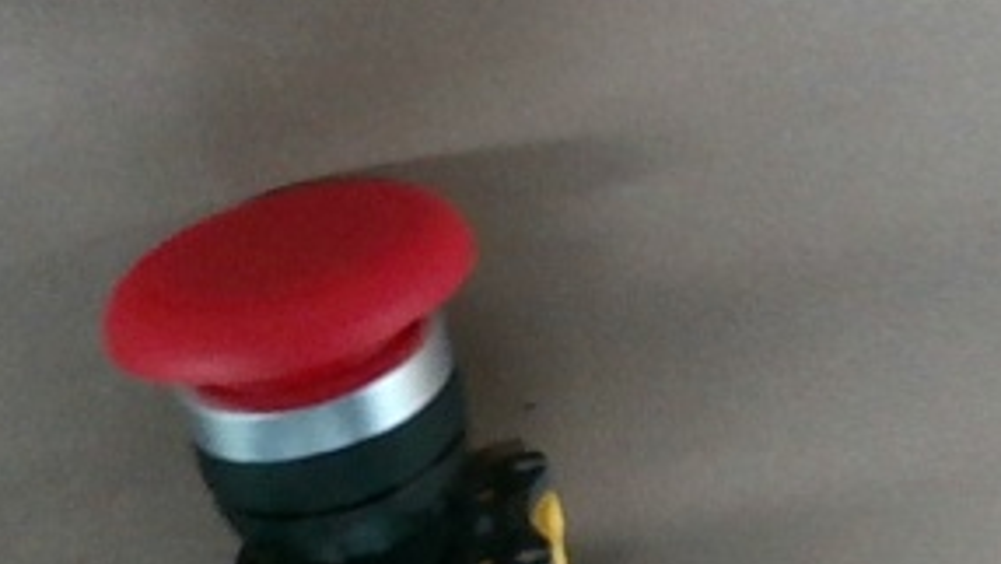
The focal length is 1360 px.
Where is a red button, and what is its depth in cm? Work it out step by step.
Position in the image: (295, 296)
Edge pixels: (127, 369), (465, 225)
Apparent size = √((465 - 127)² + (369 - 225)²) = 367 px
True size ≈ 3.9 cm
Depth = focal length × true size / apparent size = 1360 × 3.9 / 367 = 14.5 cm
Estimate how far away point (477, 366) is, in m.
0.17
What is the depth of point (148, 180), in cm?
15.8
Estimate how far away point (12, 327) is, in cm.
16.4
